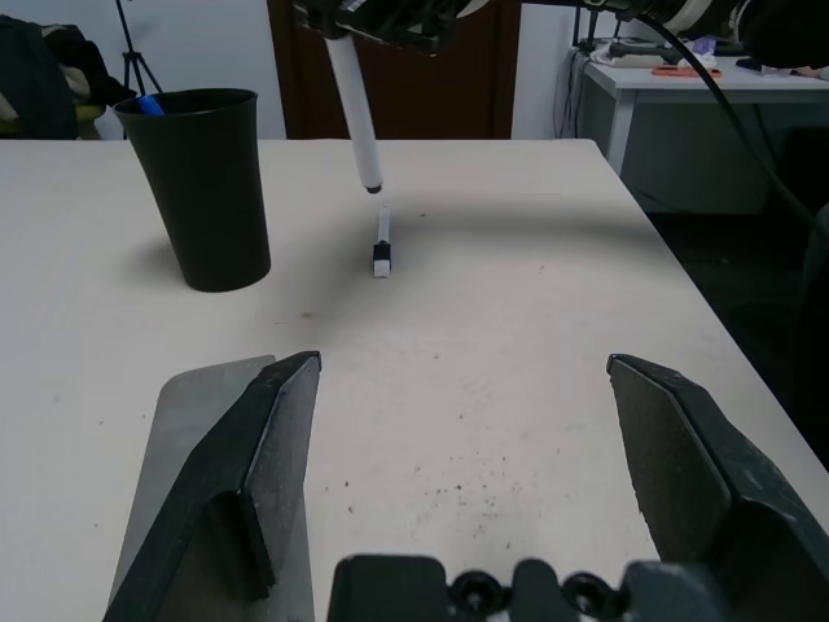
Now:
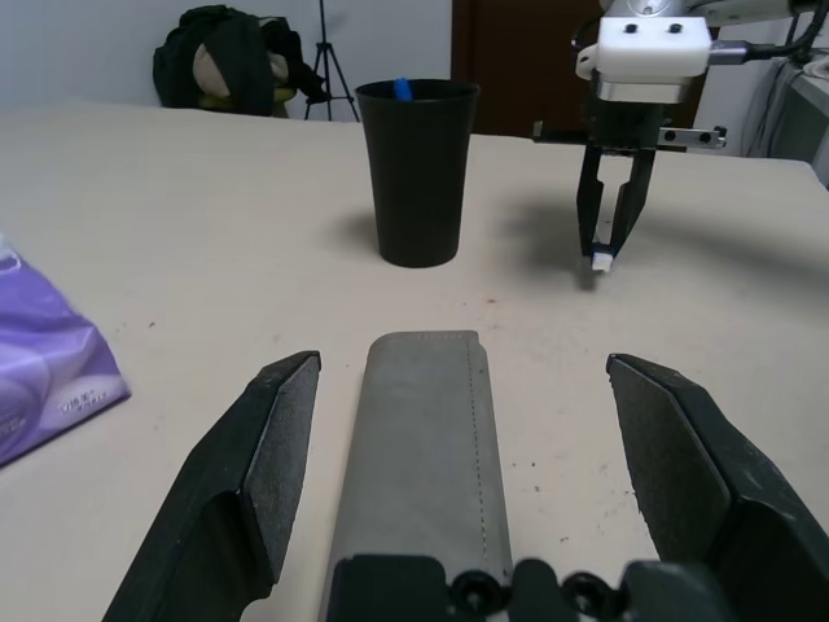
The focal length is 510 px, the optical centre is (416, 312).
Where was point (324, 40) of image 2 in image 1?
[131, 50]
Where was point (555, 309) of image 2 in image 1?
[370, 312]
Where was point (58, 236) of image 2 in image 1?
out of view
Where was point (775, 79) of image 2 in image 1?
[571, 67]
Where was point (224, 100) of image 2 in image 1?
[12, 124]
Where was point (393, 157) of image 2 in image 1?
[171, 178]
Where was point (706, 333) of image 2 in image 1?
[511, 313]
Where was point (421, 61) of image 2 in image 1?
[246, 67]
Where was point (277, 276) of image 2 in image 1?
[62, 325]
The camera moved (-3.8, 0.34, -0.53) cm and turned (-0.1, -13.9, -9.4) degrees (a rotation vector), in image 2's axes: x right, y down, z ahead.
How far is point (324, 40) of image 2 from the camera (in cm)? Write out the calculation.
Match in image 1: (131, 50)
Lens distortion: small
With the camera's turn undone = (131, 50) rotated by (0.1, 13.9, 9.4) degrees = (317, 42)
Disparity in x = 317 - 324 = -7 px, too small to triangulate
Estimated depth ~ 216.3 cm
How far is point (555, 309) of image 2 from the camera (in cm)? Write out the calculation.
Match in image 1: (370, 312)
Lens distortion: small
With the camera's turn undone = (370, 312) rotated by (0.1, 13.9, 9.4) degrees = (495, 314)
Disparity in x = 495 - 555 = -60 px
Pixels from centre = 495 - 416 = 79 px
Depth = (focal length * move right - pixels from centre * move ahead) / disparity = (510 * (-3.8) - 79 * (-0.53)) / (-60) = (-1938 - (-41.87)) / (-60) = -1896.13 / (-60) = 31.6 cm
